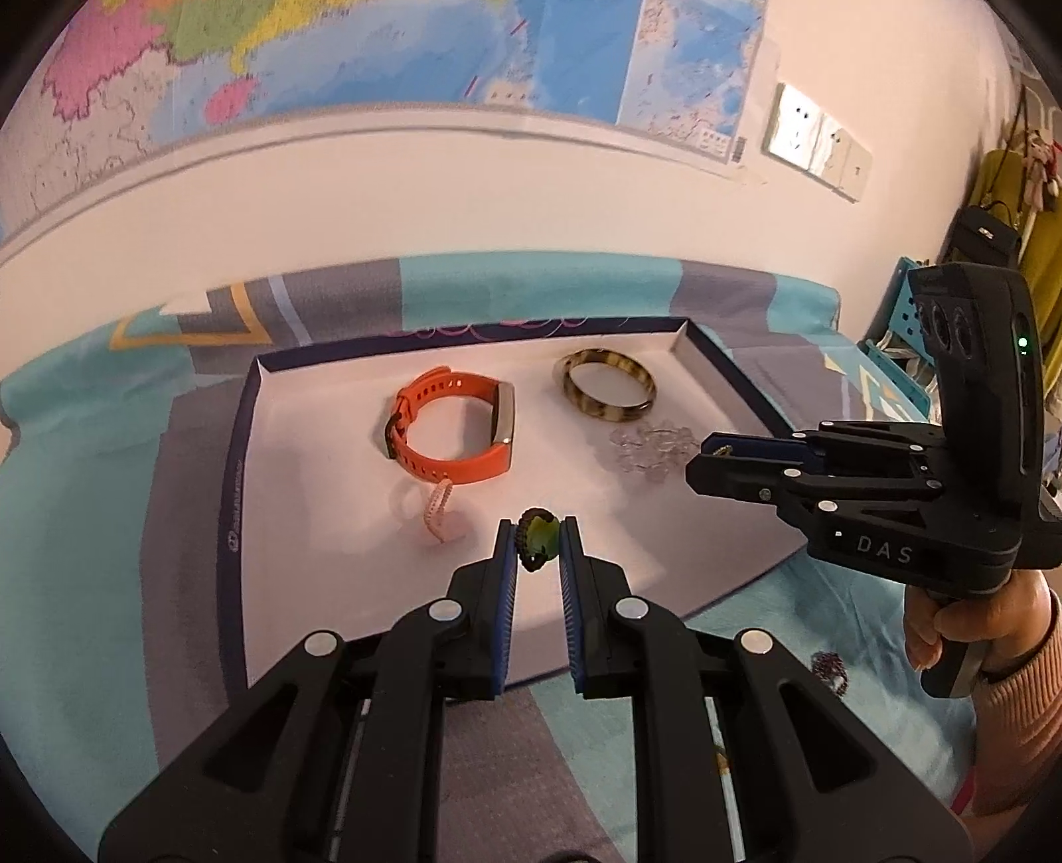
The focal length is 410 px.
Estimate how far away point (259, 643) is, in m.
0.108
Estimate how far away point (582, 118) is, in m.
0.236
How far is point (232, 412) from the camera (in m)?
0.189
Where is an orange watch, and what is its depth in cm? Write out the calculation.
Pixel: (440, 382)
Endpoints: (389, 419), (513, 432)
Size in the image = √((513 - 389)² + (432 - 419)²) = 125 px
True size ≈ 5.9 cm
Distance from the camera = focal length · true size / size in the image = 410 · 5.9 / 125 = 19.4 cm
